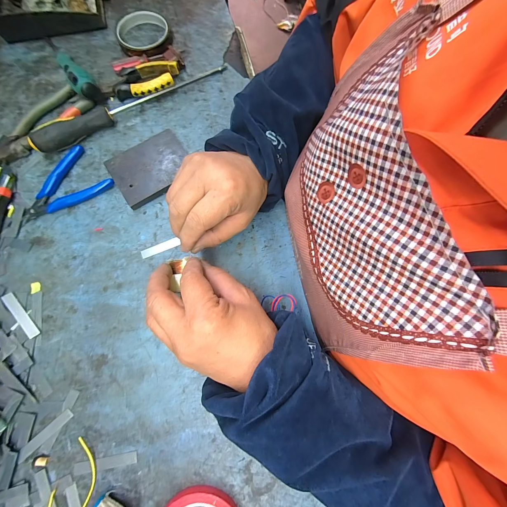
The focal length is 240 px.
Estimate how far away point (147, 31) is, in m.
0.382
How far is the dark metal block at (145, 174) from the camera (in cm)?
33.8
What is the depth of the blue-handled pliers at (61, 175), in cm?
32.3
